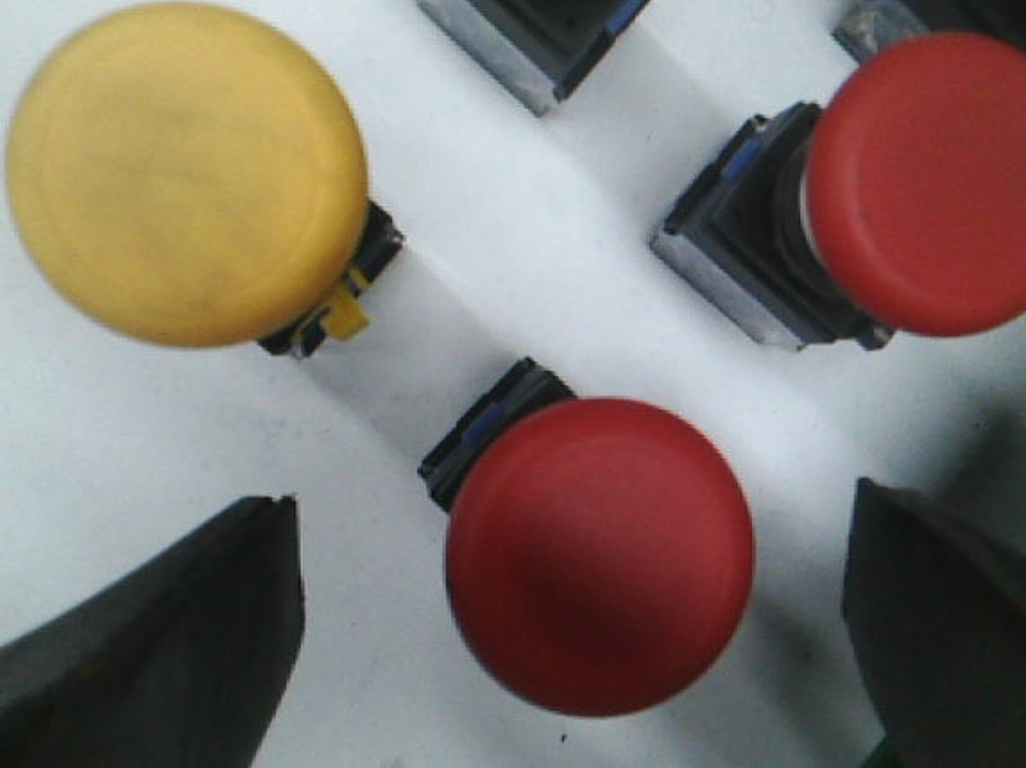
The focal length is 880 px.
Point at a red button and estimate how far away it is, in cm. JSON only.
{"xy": [598, 548], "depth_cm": 10.7}
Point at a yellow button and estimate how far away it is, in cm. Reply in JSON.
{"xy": [188, 163], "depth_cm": 9.7}
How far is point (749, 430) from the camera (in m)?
0.189
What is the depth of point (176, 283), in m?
0.097
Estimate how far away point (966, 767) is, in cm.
9.0
